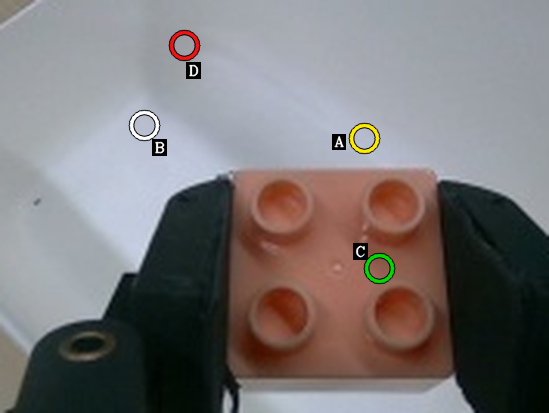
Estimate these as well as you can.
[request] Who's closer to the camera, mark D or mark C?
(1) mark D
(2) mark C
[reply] 2
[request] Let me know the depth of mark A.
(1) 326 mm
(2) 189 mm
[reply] 1
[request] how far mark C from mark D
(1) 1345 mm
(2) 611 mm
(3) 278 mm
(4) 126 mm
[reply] 3
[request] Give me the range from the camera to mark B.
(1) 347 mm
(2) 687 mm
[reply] 1
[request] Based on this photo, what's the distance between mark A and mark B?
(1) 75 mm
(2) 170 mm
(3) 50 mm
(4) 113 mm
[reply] 4
